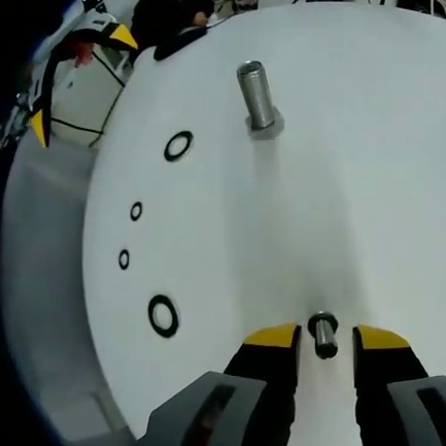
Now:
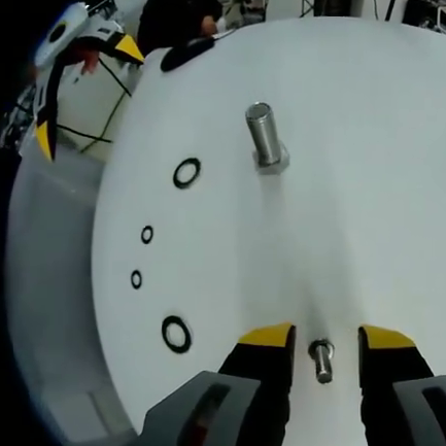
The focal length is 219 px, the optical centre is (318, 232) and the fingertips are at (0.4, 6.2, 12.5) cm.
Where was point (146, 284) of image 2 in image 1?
[134, 263]
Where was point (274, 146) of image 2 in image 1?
[267, 108]
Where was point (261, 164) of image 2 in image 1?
[253, 128]
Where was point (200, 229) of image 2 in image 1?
[190, 199]
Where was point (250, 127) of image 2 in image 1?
[242, 85]
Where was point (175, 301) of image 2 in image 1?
[163, 280]
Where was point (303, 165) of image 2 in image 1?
[298, 129]
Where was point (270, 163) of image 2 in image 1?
[263, 126]
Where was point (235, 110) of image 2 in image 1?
[228, 85]
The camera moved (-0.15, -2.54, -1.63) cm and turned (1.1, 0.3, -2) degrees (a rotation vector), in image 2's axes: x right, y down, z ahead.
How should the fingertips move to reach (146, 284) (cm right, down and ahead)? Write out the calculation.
Same point in image 1: (134, 263)
Lens distortion: too large to triangulate
Depth by eye ≈ 15.8 cm
Right of the camera ≈ -16.5 cm
Down from the camera ≈ 5.0 cm
Offset = (right, down, depth) − fingertips = (-16.5, 5.0, 15.8) − (0.4, 6.2, 12.5) = (-16.9, -1.2, 3.3) cm
Between the fingers? no
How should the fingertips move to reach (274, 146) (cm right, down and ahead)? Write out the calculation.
Same point in image 1: (267, 108)
Lens distortion: too large to triangulate
Depth by eye ≈ 16.0 cm
Right of the camera ≈ -3.4 cm
Down from the camera ≈ -6.7 cm
Offset = (right, down, depth) − fingertips = (-3.4, -6.7, 16.0) − (0.4, 6.2, 12.5) = (-3.8, -12.9, 3.5) cm
Between the fingers? no
